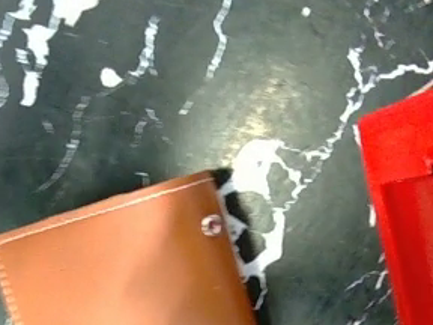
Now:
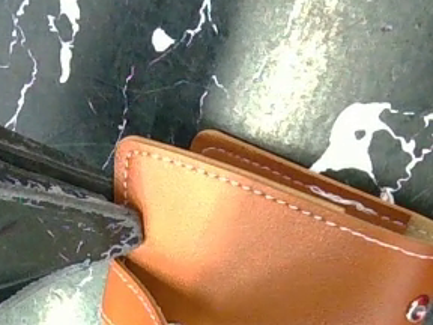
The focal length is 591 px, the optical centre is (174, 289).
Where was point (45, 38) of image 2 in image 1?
[13, 67]
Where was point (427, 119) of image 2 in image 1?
[309, 155]
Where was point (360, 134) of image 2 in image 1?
[258, 164]
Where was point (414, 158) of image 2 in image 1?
[299, 185]
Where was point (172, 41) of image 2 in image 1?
[119, 79]
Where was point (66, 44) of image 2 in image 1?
[32, 74]
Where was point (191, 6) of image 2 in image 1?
[135, 53]
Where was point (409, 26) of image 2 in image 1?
[297, 84]
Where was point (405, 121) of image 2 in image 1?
[292, 156]
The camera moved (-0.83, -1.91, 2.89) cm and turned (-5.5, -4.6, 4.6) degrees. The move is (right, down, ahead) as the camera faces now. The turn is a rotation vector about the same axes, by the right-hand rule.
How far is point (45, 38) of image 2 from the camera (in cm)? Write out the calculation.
In image 1: (13, 67)
Lens distortion: small
Without the rotation = (13, 67) rotated by (5.5, 4.6, -4.6) degrees = (38, 17)
Parallax in y = 17 - 38 = -21 px
Pixels from centre = 17 - 289 = -272 px
Depth = (focal length · move down - pixels from centre · move ahead) / parallax = (591 · (-1.91) - (-272) · 2.89) / (-21) = (-1128.81 - (-786.08)) / (-21) = -342.73 / (-21) = 16.3 cm
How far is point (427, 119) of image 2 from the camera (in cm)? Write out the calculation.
In image 1: (309, 155)
Lens distortion: small
Without the rotation = (309, 155) rotated by (5.5, 4.6, -4.6) degrees = (350, 77)
Parallax in x = 350 - 427 = -77 px
Pixels from centre = 350 - 174 = 176 px
Depth = (focal length · move right - pixels from centre · move ahead) / parallax = (591 · (-0.83) - 176 · 2.89) / (-77) = (-490.53 - 508.64) / (-77) = -999.17 / (-77) = 13.0 cm
